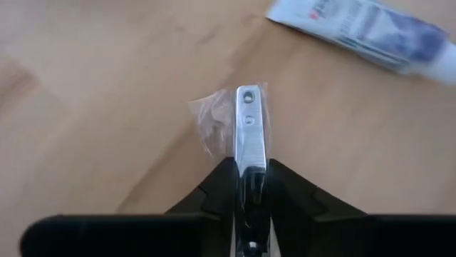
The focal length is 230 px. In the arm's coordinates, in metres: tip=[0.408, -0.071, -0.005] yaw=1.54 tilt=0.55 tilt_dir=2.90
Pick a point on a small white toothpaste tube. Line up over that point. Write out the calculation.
Small white toothpaste tube: at (395, 39)
Going straight down, the gripper lands at: (251, 170)
Gap right in the image ≈ 0.063 m
Gap up in the image ≈ 0.059 m
Image right, in the arm's axes = (cos(yaw), sin(yaw)) = (cos(1.54), sin(1.54)) = (0.031, 1.000)
Image up, in the arm's axes = (-sin(yaw), cos(yaw)) = (-1.000, 0.031)
Move = gap right · image right + gap up · image up = 0.063 · (0.031, 1.000) + 0.059 · (-1.000, 0.031) = (-0.057, 0.065) m
New position = tip + move = (0.408, -0.071) + (-0.057, 0.065) = (0.351, -0.006) m
Distance to move = √((-0.057)² + 0.065²) = 0.086 m
Lined up before the move (within 0.02 m)? 0.086 ≥ 0.02, so no
